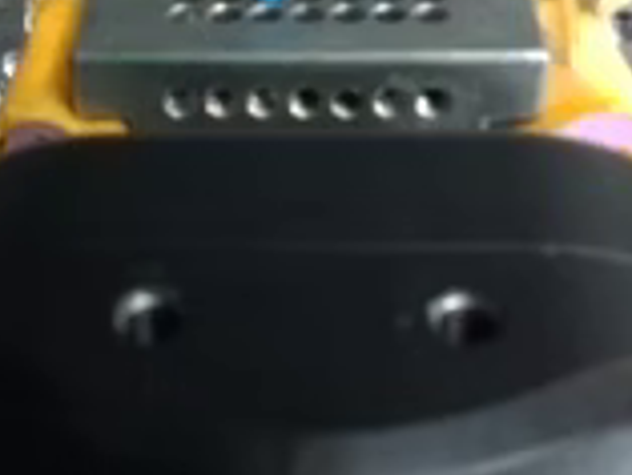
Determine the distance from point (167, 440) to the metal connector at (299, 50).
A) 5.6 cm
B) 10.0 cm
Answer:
A
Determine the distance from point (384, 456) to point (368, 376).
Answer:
0.6 cm.
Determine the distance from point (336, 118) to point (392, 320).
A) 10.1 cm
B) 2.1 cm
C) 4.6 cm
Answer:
C
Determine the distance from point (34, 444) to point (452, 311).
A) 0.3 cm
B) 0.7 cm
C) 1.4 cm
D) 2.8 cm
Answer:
D
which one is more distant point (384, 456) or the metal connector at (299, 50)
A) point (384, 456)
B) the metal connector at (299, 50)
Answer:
B
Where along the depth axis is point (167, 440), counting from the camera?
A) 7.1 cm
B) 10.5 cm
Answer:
A
